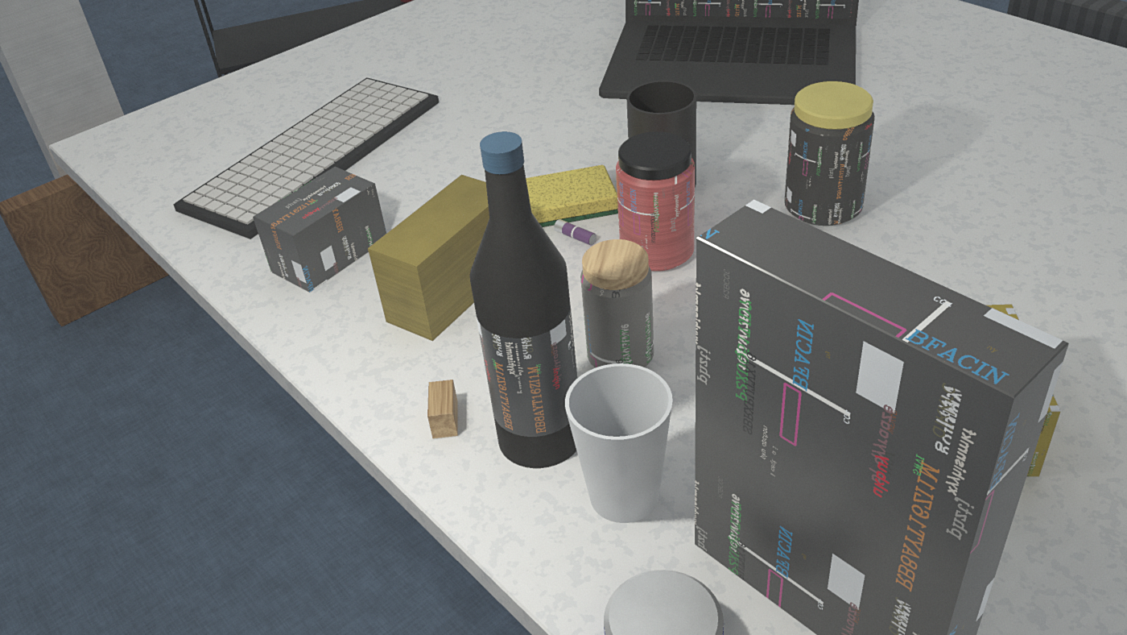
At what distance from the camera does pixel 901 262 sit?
3.496 feet

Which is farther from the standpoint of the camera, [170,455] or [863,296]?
[170,455]

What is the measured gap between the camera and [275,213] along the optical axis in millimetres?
1090

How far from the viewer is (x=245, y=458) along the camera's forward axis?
182.0cm

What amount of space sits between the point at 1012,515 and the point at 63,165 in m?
1.268

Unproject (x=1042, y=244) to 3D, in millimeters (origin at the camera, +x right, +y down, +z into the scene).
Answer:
(500, -76, 1070)

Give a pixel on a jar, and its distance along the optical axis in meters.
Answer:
(617, 304), 0.905 meters

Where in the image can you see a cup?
(626, 459)

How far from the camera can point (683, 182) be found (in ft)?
3.344

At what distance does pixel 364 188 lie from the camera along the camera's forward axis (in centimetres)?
111.5

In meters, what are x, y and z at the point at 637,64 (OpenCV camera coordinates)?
(0.103, -0.352, 1.429)

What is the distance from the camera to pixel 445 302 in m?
1.026

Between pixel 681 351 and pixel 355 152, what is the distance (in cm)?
54.7

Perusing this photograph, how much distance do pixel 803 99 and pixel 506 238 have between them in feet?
1.516

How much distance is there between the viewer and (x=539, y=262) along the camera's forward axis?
766 millimetres

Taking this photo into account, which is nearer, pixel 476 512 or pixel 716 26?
pixel 476 512

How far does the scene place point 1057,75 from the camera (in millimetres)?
1338

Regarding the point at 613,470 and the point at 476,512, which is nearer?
the point at 613,470

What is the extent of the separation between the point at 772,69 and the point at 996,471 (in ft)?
3.108
